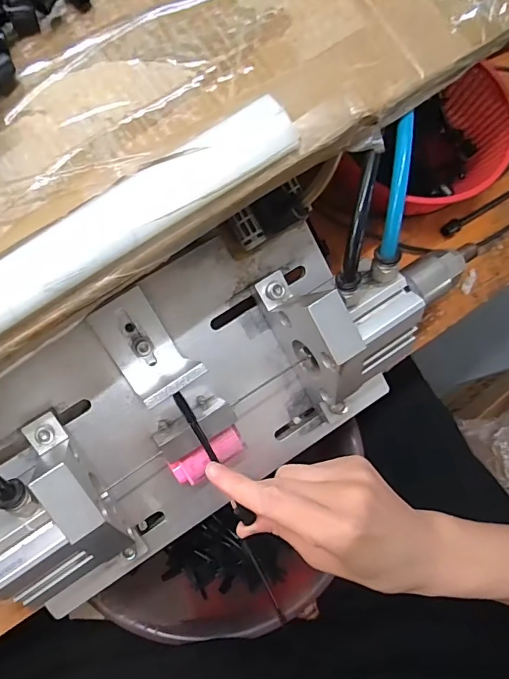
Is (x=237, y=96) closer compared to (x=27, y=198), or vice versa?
(x=27, y=198)

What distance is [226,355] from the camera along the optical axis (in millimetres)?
305

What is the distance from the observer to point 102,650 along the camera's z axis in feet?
1.443

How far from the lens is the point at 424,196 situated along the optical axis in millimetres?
383

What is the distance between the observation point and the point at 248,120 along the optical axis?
0.218m

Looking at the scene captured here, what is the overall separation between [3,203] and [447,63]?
22.8 cm

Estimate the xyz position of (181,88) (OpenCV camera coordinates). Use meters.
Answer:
(-0.037, -0.118, 0.226)

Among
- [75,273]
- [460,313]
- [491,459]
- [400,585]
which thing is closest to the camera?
[75,273]

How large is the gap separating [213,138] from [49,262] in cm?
9.1

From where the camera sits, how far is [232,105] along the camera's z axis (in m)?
0.225

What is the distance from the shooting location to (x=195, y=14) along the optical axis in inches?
9.28

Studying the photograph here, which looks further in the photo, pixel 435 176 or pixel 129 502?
pixel 435 176

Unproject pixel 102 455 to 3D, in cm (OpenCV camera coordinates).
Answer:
(-9.8, 7.4, 27.6)

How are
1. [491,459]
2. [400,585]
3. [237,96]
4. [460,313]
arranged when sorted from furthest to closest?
[491,459] → [460,313] → [400,585] → [237,96]

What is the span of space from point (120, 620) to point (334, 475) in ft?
1.069

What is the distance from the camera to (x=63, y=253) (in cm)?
19.1

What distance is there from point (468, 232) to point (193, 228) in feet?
0.859

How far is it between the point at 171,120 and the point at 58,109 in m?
0.054

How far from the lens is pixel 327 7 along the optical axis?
0.810ft

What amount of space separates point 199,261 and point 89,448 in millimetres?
139

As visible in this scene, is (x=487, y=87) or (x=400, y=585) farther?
(x=487, y=87)

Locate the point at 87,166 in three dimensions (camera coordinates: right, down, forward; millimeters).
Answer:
(-79, -80, 212)

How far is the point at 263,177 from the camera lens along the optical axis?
22.3cm
